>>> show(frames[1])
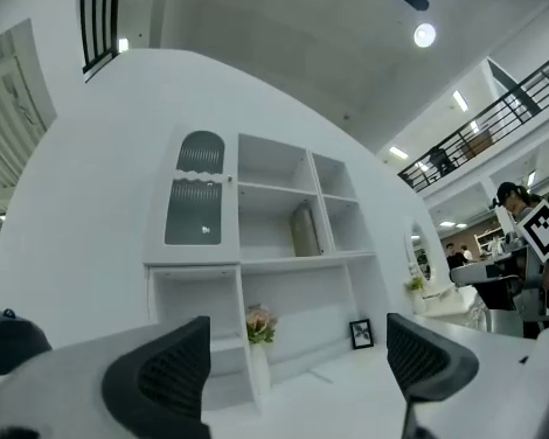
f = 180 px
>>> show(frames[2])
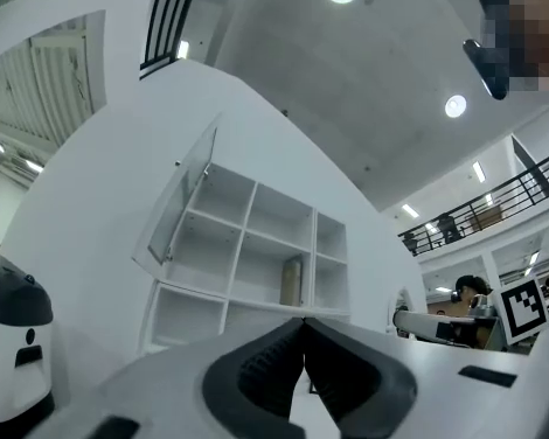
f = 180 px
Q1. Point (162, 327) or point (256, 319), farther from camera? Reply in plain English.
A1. Measured from the camera, the farther of point (162, 327) and point (256, 319) is point (256, 319).

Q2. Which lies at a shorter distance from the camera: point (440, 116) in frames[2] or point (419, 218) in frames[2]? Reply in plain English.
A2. Of point (440, 116) in frames[2] and point (419, 218) in frames[2], the camera is closer to point (440, 116) in frames[2].

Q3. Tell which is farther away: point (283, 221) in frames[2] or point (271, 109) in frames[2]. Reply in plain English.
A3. Of point (283, 221) in frames[2] and point (271, 109) in frames[2], the one sitting further away is point (271, 109) in frames[2].

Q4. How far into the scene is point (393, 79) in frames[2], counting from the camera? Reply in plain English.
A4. Along the camera's viewing axis, point (393, 79) in frames[2] is 3.11m out.

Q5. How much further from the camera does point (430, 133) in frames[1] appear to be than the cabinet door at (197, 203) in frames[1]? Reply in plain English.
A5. Behind the cabinet door at (197, 203) in frames[1], at a greater camera distance, sits point (430, 133) in frames[1], by 3.68m.

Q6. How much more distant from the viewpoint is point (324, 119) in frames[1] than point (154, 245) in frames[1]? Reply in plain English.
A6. Along the optical axis, point (324, 119) in frames[1] is offset behind point (154, 245) in frames[1] by 1.32m.

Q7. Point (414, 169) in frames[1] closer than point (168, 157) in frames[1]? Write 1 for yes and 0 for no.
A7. 0

